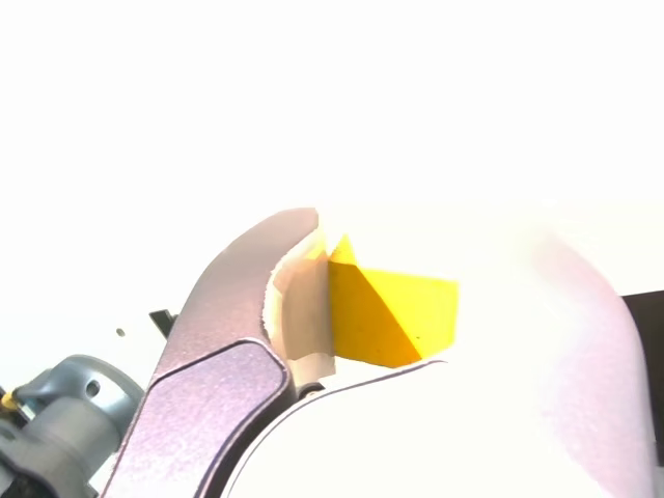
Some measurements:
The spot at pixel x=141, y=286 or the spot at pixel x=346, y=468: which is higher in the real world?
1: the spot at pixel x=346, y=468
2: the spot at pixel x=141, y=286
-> 1
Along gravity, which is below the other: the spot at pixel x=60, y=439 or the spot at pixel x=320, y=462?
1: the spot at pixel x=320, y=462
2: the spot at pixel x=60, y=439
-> 2
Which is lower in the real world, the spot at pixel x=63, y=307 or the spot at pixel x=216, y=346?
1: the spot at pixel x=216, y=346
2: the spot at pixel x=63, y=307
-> 2
